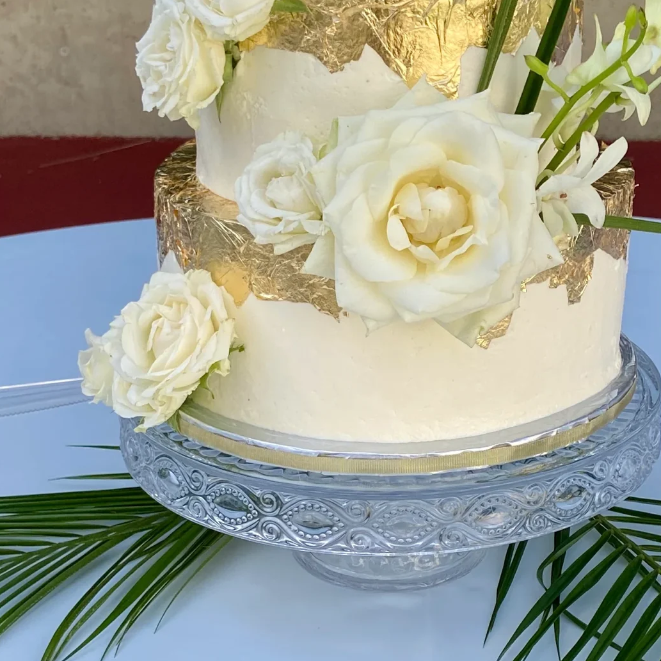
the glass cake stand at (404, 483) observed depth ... 903 mm
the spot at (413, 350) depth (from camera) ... 918 mm
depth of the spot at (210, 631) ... 933 mm
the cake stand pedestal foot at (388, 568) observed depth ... 974 mm
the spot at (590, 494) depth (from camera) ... 918 mm
